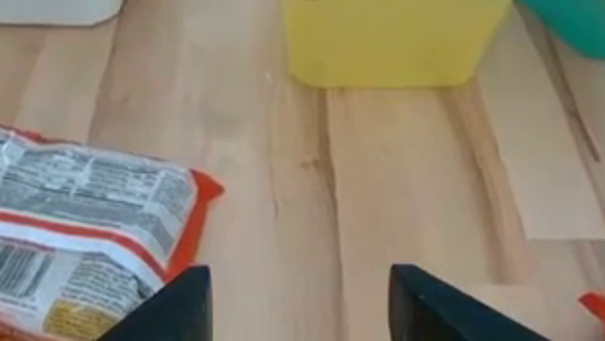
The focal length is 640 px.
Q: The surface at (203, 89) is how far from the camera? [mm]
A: approx. 385 millimetres
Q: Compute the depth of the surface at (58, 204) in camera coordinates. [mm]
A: approx. 283 millimetres
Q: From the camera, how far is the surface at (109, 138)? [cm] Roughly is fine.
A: approx. 36 centimetres
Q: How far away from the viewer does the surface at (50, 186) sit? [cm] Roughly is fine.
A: approx. 29 centimetres
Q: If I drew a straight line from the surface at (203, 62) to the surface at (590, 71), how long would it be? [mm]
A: approx. 238 millimetres
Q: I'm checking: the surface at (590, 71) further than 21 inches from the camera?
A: nope
